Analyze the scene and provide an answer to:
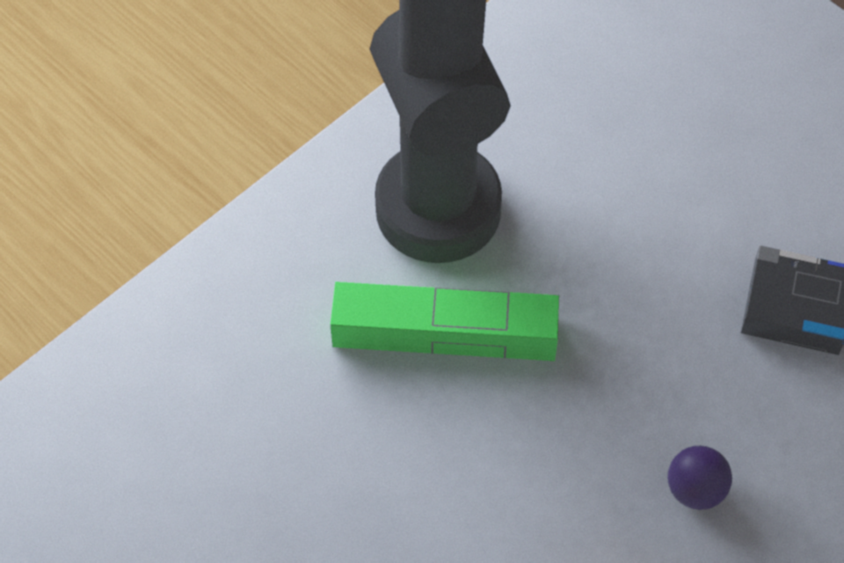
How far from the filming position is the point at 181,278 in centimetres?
146.4

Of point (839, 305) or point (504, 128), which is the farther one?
point (504, 128)

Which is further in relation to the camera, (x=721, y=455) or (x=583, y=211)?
(x=583, y=211)

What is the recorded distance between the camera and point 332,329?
1.402 meters

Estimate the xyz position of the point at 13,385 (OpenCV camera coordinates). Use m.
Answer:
(-0.336, 0.086, 1.412)

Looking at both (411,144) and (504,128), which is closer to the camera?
(411,144)

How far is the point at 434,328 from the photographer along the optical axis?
1394 millimetres

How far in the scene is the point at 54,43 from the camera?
237.8 cm

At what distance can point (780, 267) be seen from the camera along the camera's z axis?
1.435 metres

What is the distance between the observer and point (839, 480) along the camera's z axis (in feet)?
4.480

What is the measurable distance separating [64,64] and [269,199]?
0.953 meters

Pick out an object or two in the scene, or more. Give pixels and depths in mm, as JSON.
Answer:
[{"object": "ball", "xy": [700, 477], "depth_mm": 1315}]

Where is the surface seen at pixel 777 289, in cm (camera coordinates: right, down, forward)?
(29.5, 0.7, 142.4)

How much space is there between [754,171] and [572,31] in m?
0.221

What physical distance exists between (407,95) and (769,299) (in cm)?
35.8

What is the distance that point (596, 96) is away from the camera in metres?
1.562

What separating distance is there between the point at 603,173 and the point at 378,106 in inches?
8.41

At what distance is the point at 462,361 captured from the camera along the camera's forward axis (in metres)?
1.422
